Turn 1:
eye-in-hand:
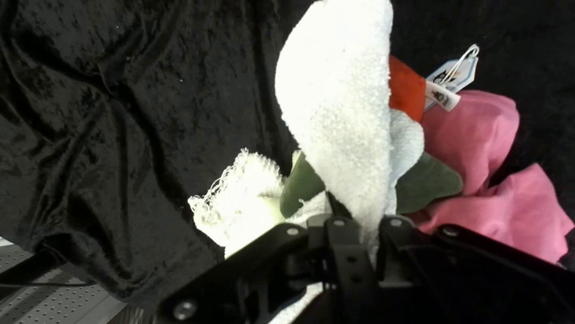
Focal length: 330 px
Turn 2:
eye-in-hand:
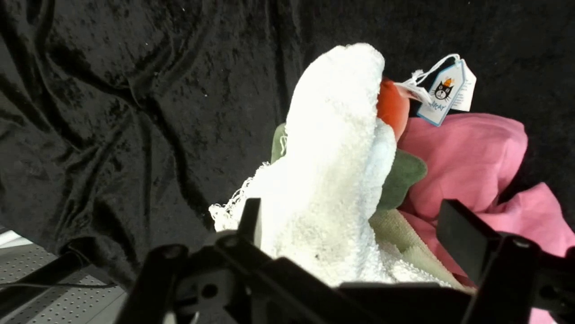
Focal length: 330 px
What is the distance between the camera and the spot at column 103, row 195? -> Roughly 43.6 cm from the viewpoint.
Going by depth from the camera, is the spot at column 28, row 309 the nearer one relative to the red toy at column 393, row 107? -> no
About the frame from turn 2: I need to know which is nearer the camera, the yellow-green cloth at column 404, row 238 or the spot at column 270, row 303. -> Should be the spot at column 270, row 303.
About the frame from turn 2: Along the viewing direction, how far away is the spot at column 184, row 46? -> Roughly 34.8 cm from the viewpoint.
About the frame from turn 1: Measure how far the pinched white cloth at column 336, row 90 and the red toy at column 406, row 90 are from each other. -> Looks like 7.0 cm.
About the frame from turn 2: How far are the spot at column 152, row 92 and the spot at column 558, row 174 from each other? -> Around 40.3 cm.
